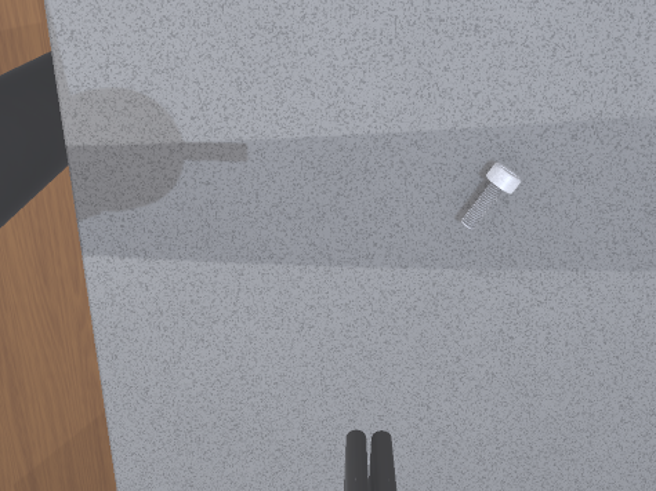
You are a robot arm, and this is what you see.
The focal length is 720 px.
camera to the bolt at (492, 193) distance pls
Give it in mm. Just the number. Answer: 433
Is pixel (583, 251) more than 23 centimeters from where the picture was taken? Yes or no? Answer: yes
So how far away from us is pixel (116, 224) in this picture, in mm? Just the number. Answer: 460
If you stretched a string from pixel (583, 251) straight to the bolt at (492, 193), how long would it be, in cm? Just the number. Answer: 8.0
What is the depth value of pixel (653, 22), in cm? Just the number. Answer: 40.3
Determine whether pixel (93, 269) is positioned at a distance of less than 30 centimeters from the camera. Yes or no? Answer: no
